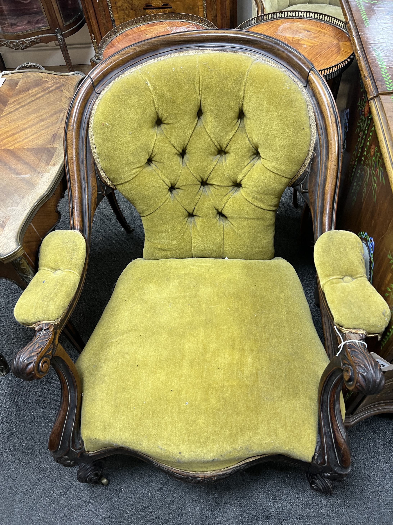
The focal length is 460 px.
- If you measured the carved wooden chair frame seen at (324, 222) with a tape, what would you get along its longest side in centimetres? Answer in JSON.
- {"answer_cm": 96.6}
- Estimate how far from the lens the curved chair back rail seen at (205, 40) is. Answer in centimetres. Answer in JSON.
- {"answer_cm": 100.9}
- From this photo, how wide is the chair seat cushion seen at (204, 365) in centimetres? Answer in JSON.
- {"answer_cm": 51.6}
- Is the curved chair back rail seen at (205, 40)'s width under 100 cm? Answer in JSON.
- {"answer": true}
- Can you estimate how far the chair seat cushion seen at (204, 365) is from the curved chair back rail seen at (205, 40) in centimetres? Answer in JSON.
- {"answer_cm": 70.2}
